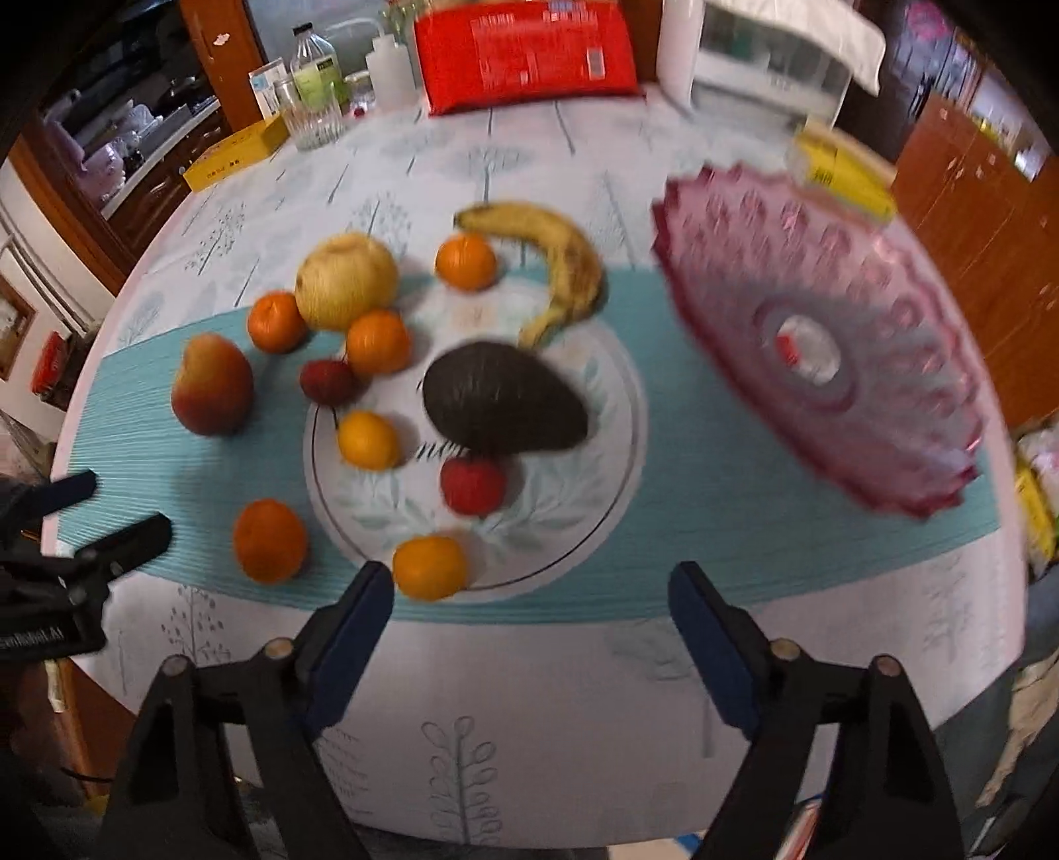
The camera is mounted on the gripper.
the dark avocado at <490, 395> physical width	7.0 cm
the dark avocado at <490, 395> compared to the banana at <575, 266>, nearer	The dark avocado
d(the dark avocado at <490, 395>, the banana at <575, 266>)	11.4 cm
